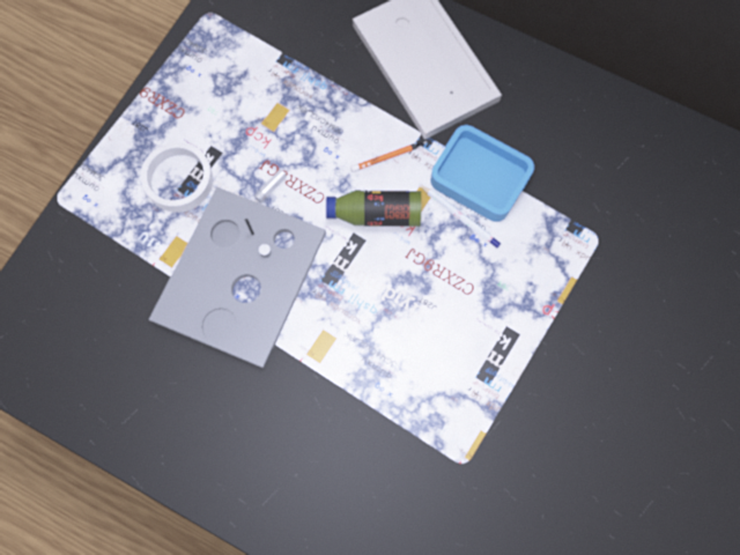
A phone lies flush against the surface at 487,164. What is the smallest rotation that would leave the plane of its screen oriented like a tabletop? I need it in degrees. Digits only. 0
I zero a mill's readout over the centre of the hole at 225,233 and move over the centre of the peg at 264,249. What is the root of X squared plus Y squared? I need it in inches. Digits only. 2.4
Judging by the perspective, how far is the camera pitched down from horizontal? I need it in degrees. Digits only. 74
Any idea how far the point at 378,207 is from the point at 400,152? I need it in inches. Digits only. 4.2
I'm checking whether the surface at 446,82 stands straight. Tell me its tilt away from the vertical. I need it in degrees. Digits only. 90
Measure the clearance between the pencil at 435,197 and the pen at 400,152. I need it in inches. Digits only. 1.9
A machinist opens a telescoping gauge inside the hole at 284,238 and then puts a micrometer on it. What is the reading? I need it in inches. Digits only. 1.1
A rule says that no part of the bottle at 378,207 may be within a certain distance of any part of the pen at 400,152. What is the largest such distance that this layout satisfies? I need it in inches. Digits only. 1.5
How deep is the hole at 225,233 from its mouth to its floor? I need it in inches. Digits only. 0.4
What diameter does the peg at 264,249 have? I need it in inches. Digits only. 0.6
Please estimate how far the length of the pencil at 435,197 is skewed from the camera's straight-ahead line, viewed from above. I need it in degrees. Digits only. 49
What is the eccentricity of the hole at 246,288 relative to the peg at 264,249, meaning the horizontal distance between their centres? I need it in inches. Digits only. 2.1
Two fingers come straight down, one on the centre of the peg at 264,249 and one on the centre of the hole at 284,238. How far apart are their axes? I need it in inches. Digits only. 1.2
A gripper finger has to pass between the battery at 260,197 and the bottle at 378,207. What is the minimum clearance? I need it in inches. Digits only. 2.6
